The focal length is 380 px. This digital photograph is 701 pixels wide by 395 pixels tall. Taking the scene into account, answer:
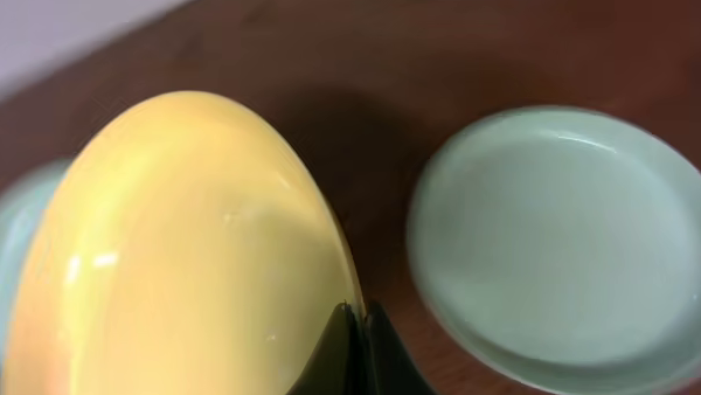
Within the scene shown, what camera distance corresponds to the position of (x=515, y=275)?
245 millimetres

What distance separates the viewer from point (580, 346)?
22.3 cm

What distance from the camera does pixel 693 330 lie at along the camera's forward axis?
0.696 ft

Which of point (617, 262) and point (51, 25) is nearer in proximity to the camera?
point (617, 262)

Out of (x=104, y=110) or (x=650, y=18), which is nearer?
(x=650, y=18)

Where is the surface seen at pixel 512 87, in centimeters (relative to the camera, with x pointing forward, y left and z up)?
(30.2, -13.0, 8.9)

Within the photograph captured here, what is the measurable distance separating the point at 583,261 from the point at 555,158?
73 mm

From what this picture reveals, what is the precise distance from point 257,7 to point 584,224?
367 millimetres

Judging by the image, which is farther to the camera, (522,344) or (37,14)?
(37,14)

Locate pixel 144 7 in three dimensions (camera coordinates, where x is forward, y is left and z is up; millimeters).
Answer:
(407, 225, 207)

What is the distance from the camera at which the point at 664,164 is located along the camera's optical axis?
244 millimetres

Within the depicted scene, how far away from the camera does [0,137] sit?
0.41m

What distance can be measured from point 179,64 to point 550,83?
1.158 feet

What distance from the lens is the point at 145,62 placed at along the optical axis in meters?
0.40

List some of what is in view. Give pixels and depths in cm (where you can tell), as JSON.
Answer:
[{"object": "mint-green plate", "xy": [563, 248], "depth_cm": 24.5}, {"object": "wood tabletop", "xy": [448, 43], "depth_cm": 33.1}, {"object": "yellow plate", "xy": [179, 254]}]

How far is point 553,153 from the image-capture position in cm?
26.6

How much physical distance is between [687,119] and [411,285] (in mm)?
226

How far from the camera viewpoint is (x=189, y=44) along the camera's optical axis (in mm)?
399
